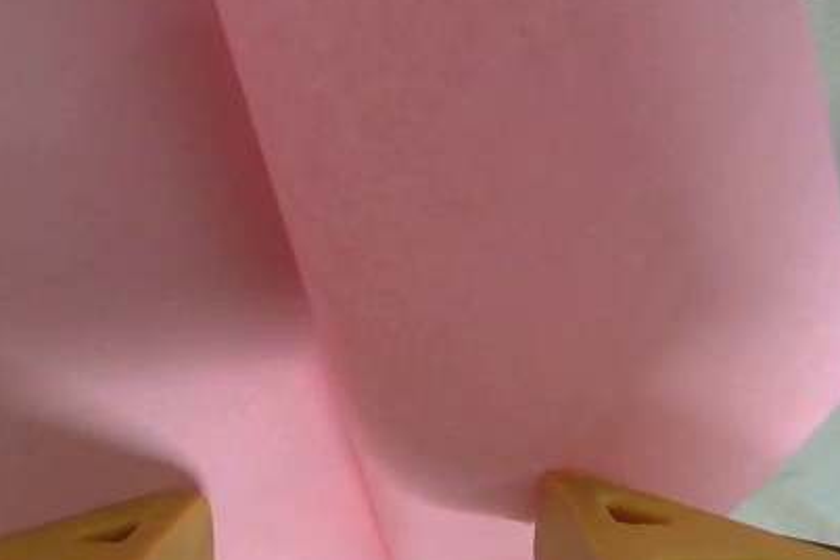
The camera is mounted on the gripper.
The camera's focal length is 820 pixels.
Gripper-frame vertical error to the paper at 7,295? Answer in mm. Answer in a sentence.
Go 36 mm up.
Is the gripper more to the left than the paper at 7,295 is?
No.
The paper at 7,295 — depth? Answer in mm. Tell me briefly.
Close to 69 mm.
